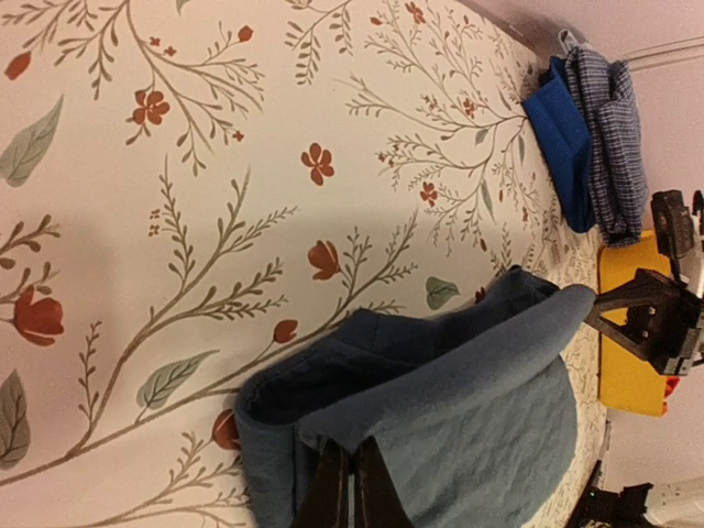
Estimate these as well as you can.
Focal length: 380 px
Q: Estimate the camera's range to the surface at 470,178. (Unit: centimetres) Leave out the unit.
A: 23.0
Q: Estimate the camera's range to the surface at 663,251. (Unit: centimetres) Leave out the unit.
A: 25.2
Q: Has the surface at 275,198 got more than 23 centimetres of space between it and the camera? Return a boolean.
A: false
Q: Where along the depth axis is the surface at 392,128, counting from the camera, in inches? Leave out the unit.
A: 7.2
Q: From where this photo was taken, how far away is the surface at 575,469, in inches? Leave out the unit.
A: 17.1
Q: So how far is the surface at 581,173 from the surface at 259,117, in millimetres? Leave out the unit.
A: 344
